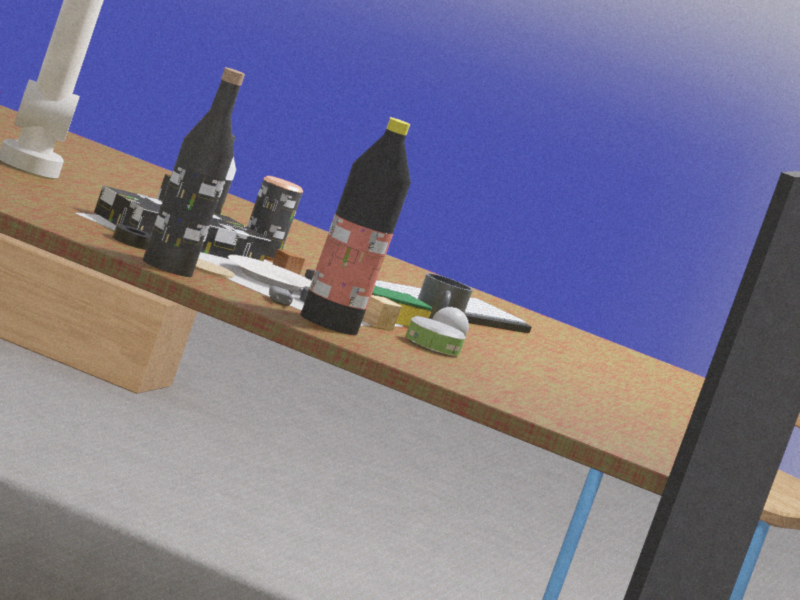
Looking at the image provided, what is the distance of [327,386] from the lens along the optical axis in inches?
308.63

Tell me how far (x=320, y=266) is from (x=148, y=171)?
1086 millimetres

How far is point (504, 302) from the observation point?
534.5cm

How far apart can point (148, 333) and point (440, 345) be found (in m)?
2.458

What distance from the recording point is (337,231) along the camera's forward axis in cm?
437.5

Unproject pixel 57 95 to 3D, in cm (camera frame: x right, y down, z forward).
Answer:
(-54.3, -32.4, 486.4)

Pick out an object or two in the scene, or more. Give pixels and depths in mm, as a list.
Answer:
- bottle [360,234]: 4361 mm
- plug [280,296]: 4447 mm

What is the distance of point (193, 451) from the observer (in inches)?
256.55

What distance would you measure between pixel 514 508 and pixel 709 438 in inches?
113.95

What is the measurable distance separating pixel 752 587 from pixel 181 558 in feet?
6.640

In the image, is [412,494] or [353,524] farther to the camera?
[412,494]

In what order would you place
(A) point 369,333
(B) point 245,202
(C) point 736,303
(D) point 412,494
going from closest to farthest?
1. (C) point 736,303
2. (A) point 369,333
3. (B) point 245,202
4. (D) point 412,494

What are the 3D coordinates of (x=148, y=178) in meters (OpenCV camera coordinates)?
(-0.436, -0.211, 5.318)

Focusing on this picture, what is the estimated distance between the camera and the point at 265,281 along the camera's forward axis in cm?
458.8

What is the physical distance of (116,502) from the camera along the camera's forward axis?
5832 mm

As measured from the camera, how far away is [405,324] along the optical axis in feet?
15.285

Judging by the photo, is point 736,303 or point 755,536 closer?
point 736,303

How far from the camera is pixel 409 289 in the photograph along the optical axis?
4949mm
